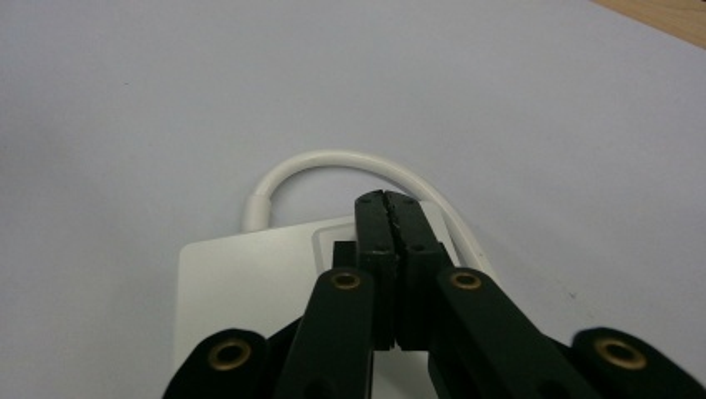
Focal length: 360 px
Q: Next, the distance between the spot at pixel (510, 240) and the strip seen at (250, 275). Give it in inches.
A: 3.8 in
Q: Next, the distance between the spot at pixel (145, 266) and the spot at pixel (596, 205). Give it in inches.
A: 7.1 in
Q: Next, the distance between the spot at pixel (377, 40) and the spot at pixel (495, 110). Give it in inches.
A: 3.0 in
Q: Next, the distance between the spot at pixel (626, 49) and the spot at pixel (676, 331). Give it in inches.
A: 6.1 in
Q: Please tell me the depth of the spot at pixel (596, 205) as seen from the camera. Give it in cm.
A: 14.8 cm
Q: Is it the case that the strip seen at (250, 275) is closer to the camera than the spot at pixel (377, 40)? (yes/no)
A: yes
